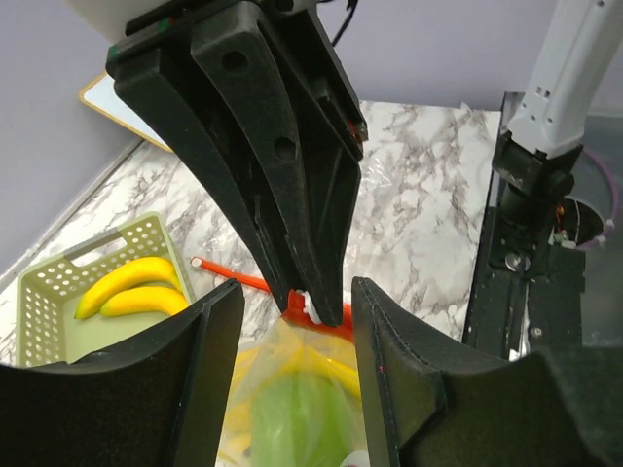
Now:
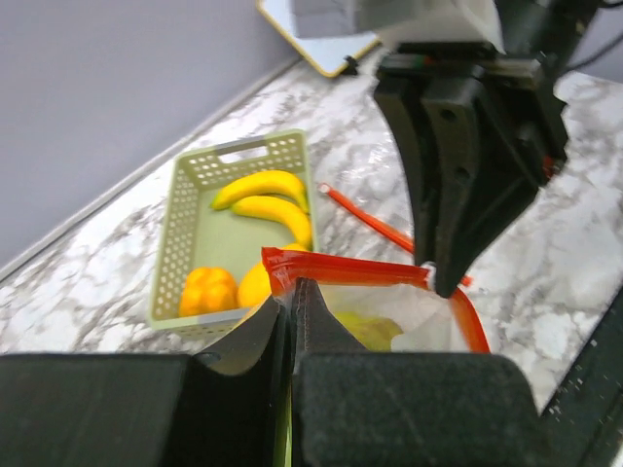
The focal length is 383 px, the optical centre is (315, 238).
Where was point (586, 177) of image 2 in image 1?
[422, 187]
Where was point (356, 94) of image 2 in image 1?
hidden
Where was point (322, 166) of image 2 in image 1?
[189, 241]
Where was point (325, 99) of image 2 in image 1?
[177, 173]
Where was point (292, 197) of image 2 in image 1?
[165, 281]
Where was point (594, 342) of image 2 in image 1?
[470, 329]
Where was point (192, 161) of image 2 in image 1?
[40, 275]
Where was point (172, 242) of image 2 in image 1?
hidden
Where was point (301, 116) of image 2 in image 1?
[156, 195]
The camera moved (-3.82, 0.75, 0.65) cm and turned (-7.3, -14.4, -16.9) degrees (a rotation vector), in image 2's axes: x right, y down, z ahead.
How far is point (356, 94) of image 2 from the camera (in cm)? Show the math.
Match in image 1: hidden, so can't triangulate
Depth ≈ 73.3 cm
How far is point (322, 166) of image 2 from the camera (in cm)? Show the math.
Match in image 1: (189, 241)
Lens distortion: small
Corrected for the turn = (189, 241) rotated by (7.3, 14.4, 16.9) degrees = (299, 172)
Disparity in x = 299 - 322 = -23 px
Pixels from centre = 299 - 315 = -16 px
Depth = (focal length · move right - pixels from centre · move ahead) / disparity = (383 · (-3.82) - (-16) · 0.65) / (-23) = (-1463.06 - (-10.4)) / (-23) = -1452.66 / (-23) = 63.2 cm
